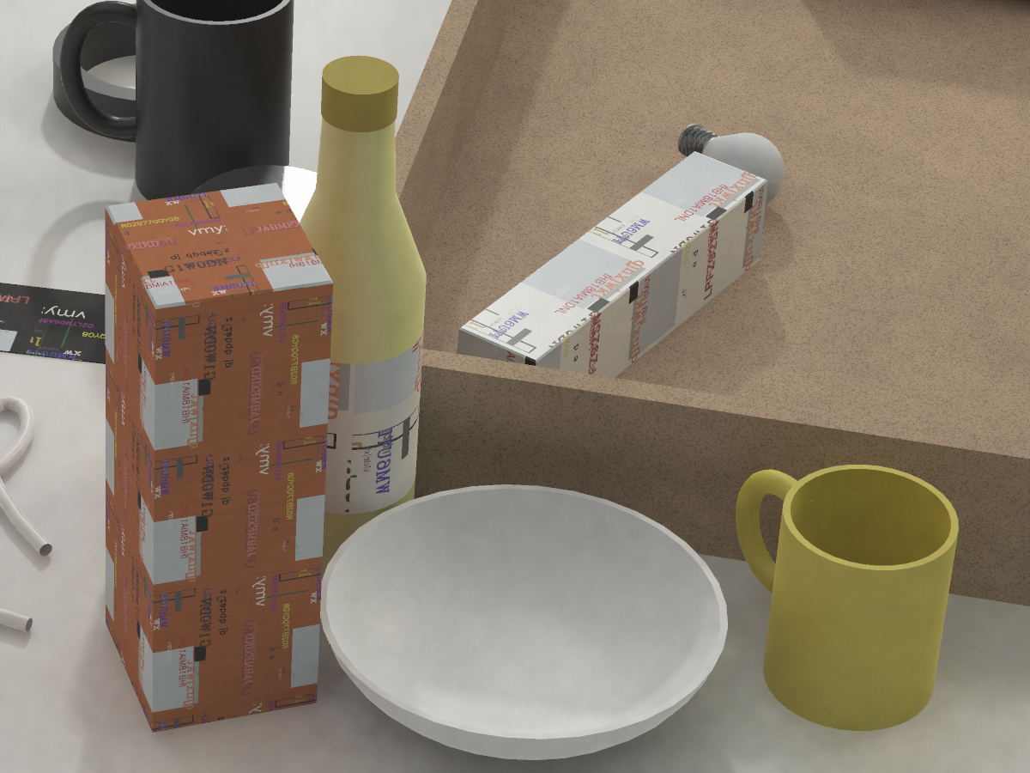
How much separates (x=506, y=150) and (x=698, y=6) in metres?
0.185

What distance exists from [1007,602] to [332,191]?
1.132 feet

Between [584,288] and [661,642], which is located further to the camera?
[584,288]

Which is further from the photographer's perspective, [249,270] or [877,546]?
[877,546]

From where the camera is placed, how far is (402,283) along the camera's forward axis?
153.7cm

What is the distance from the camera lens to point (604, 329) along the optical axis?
5.630ft

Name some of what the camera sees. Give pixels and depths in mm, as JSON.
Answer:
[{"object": "box", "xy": [215, 453], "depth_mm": 1459}]

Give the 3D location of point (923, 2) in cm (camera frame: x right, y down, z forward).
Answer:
(21.7, -20.4, 205.1)

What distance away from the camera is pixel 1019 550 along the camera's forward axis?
1.614 meters

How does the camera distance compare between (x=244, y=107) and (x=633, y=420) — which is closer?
(x=633, y=420)

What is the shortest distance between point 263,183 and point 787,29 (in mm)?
350

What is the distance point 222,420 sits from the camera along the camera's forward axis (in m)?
1.451

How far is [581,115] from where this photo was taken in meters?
1.933

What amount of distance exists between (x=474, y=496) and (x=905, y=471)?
0.179 m

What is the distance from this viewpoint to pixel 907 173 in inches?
75.05

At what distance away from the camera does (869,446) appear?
5.245ft

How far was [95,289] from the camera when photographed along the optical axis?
70.23 inches

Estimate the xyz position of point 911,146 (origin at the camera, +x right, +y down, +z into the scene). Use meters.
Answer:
(0.198, -0.120, 1.928)
